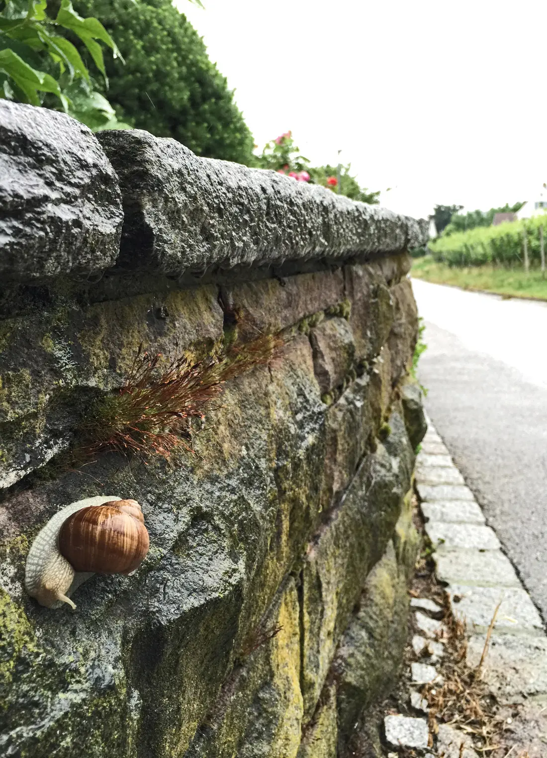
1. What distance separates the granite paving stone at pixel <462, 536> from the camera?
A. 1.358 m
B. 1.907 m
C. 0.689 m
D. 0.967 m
B. 1.907 m
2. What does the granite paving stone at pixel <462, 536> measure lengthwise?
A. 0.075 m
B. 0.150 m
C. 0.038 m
B. 0.150 m
